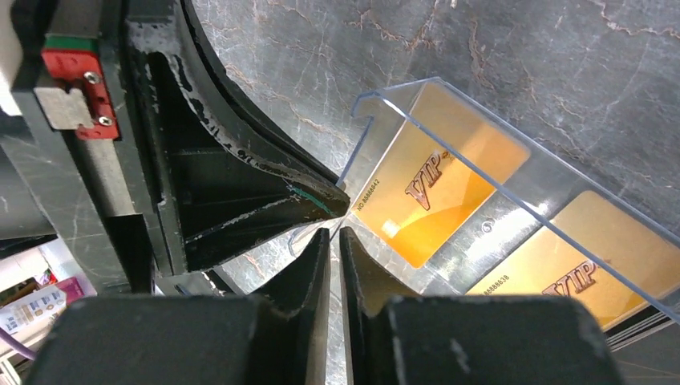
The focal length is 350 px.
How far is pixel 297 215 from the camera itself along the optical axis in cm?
16.0

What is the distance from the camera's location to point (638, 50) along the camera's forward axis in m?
0.121

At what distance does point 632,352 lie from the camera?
158 mm

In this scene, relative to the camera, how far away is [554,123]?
0.144 meters

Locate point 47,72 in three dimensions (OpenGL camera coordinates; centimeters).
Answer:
(-5.3, 2.2, -6.2)

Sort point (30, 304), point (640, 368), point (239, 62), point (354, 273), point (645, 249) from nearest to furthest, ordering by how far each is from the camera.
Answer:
point (354, 273) → point (645, 249) → point (640, 368) → point (239, 62) → point (30, 304)

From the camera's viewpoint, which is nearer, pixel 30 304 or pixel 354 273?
pixel 354 273

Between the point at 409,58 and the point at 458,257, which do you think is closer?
the point at 409,58

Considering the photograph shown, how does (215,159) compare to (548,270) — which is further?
(548,270)

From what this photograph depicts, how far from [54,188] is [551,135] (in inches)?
6.69

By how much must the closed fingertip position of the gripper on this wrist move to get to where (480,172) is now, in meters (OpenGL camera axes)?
(0.066, 0.027, -0.009)

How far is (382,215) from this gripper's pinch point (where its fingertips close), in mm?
53

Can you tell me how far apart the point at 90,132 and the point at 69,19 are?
0.021 metres

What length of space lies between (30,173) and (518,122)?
0.544 feet

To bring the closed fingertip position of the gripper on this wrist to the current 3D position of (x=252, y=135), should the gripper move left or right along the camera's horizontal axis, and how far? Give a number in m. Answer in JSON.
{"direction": "left", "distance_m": 0.027}

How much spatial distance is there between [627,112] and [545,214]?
5.1 centimetres

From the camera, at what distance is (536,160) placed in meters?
0.152

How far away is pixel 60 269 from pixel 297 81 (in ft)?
2.674

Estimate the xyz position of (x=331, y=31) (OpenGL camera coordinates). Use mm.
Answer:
(-4, 87, -186)

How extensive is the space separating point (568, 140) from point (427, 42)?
74 millimetres

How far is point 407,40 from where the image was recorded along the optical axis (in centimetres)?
16.5

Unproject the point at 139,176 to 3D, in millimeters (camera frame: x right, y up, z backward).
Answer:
(-49, 4, -85)

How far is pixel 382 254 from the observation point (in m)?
0.223

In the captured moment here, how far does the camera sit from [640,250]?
0.140 metres

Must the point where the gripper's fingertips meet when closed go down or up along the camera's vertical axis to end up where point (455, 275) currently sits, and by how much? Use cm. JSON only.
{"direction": "down", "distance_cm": 3.0}

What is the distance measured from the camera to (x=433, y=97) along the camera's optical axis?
159 mm

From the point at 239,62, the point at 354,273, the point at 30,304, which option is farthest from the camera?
the point at 30,304
